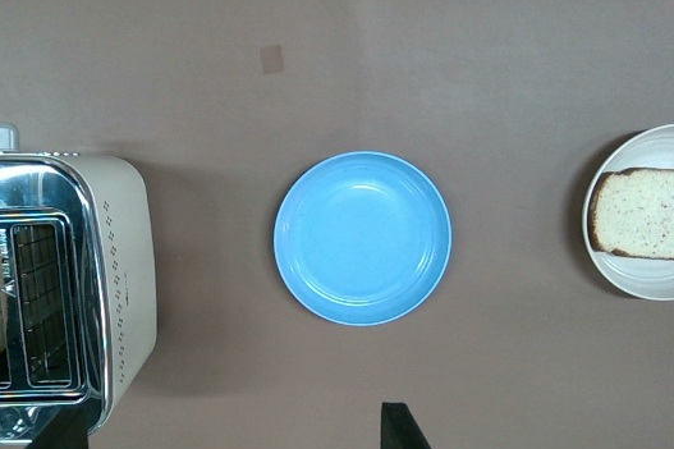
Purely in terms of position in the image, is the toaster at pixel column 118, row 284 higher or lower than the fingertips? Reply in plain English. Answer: The toaster at pixel column 118, row 284 is higher in the image.
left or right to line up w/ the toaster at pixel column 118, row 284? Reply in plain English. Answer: In the photo, the toaster at pixel column 118, row 284 is found to the left of the gripper.
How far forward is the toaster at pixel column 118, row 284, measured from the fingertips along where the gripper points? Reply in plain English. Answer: To be level with the toaster at pixel column 118, row 284, the gripper must still advance 278 millimetres.
